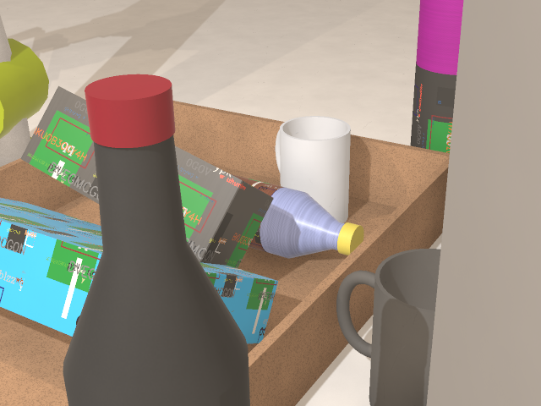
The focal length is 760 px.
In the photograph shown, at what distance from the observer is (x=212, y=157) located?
0.956 meters

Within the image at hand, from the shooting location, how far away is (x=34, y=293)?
0.476 meters

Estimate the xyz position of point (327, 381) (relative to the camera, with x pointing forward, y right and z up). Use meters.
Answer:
(0.582, 0.044, -0.137)

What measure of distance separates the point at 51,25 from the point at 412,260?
1363 mm

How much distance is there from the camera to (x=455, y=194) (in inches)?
12.89

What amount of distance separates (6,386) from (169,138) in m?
0.389

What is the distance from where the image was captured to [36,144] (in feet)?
2.188

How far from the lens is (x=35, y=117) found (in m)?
1.140

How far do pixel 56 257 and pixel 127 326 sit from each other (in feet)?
0.691

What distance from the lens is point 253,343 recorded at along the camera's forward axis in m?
0.621

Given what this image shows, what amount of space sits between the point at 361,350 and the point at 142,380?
0.320 metres

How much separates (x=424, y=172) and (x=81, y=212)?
0.379m

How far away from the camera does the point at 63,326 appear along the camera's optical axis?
462mm

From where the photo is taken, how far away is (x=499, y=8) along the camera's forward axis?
274mm

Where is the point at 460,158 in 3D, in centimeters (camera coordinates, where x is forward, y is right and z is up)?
(31.9, 8.0, 1.9)

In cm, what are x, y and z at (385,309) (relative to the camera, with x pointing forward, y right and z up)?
(50.0, 7.6, -7.1)

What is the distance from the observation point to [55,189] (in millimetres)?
843
